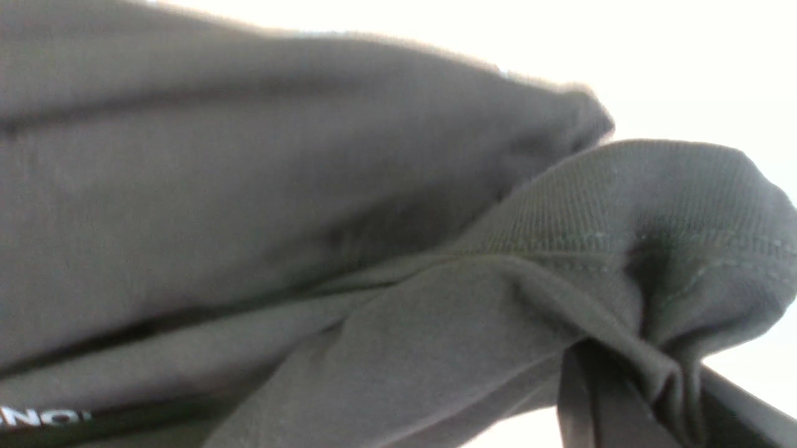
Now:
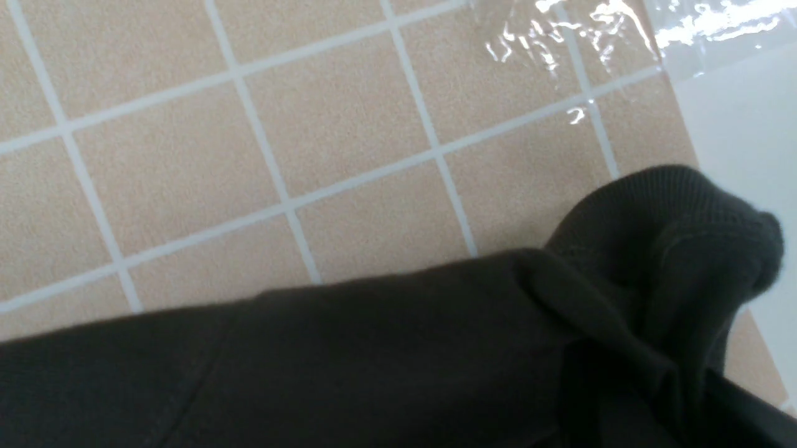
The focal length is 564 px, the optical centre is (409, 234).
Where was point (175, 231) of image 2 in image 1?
out of view
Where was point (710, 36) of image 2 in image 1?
out of view
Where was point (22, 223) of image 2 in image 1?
out of view
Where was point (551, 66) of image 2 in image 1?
out of view
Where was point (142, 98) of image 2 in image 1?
out of view
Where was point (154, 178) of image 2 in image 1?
out of view
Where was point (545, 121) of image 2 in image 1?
out of view
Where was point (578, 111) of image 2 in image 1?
out of view
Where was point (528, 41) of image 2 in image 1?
out of view
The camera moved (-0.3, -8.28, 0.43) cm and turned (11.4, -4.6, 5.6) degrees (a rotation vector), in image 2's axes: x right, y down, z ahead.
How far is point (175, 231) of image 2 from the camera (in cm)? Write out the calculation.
Same point in image 1: out of view, so can't triangulate
Depth ~ 14.8 cm
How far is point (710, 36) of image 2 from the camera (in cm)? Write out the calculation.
Same point in image 1: out of view, so can't triangulate
Depth ~ 17.1 cm
